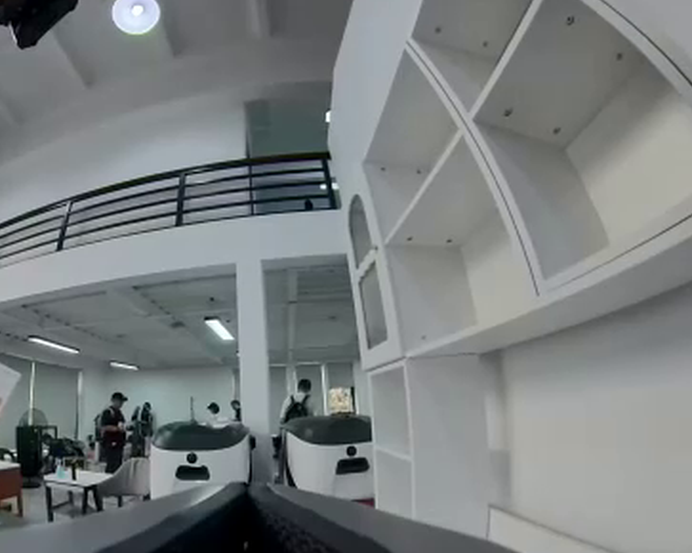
Distance of point (153, 128) from the lens? [centimeters] The camera is separated from point (153, 128) by 299 centimeters.
Distance of point (462, 172) from the lens? [centimeters] The camera is separated from point (462, 172) by 61 centimeters.
Distance of point (126, 227) from the lens? [centimeters] The camera is separated from point (126, 227) by 241 centimeters.
Distance of point (490, 458) from the lens? [centimeters] The camera is separated from point (490, 458) by 77 centimeters.
Distance of point (374, 330) from the lens? [centimeters] The camera is separated from point (374, 330) by 92 centimeters.
Distance of point (262, 441) from the lens? [centimeters] The camera is separated from point (262, 441) by 173 centimeters.
